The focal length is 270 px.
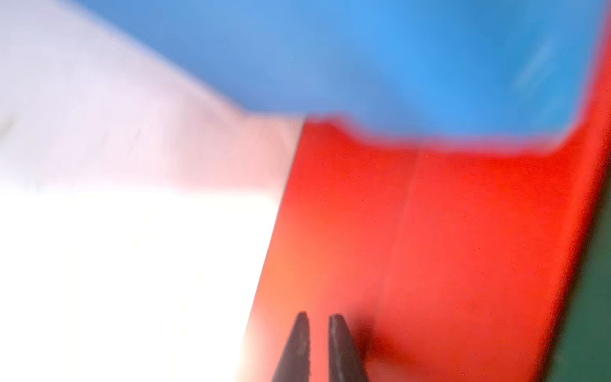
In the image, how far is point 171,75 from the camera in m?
0.108

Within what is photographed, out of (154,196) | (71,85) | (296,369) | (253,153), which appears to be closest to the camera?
(296,369)

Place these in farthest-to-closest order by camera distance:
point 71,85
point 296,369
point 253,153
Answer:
point 253,153
point 71,85
point 296,369

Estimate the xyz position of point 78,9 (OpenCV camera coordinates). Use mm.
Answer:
(-76, -57, 90)

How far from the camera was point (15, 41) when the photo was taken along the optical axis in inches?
3.30

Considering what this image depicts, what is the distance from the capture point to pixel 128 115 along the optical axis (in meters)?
0.103

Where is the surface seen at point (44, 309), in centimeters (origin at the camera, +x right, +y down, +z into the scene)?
(-9.4, 4.0, 10.2)

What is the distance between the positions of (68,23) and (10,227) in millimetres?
66

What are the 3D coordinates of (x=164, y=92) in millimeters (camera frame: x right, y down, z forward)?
(-57, -38, 108)

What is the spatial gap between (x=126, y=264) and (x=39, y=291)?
26 mm

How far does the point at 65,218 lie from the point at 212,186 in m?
0.052

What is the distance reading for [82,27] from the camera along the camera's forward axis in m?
0.091

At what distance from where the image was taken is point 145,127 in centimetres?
10.7

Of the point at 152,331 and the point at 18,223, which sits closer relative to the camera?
the point at 18,223

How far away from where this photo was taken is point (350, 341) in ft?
0.264

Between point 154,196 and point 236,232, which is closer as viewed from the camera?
point 154,196

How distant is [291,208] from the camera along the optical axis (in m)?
0.138

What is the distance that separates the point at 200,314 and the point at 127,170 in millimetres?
73

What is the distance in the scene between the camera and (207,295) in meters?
0.136

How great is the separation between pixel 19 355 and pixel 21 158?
0.066 metres

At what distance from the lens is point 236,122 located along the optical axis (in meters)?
0.127

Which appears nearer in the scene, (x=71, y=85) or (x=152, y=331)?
(x=71, y=85)
